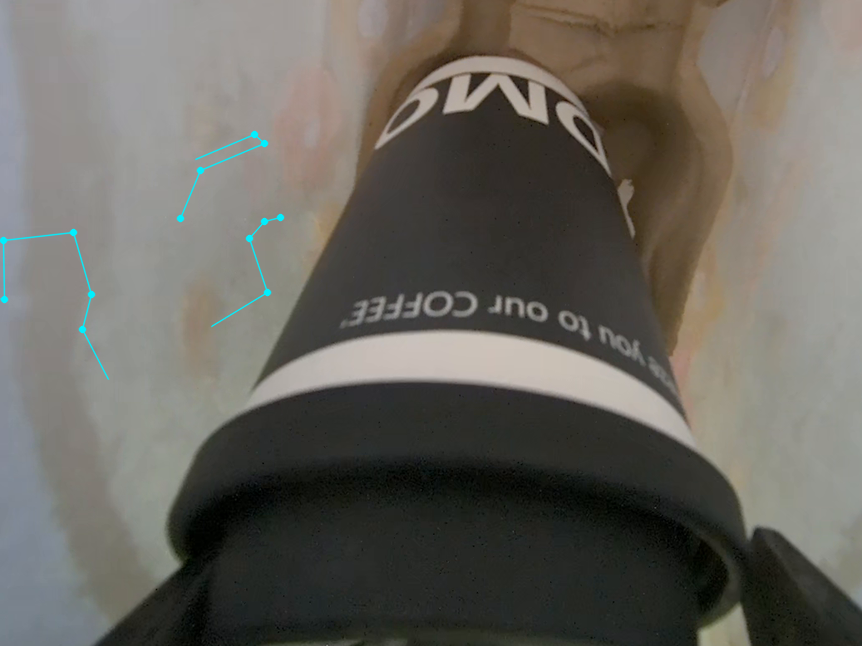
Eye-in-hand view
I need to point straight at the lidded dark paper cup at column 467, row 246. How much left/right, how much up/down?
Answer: left by 0.004 m / up by 0.044 m
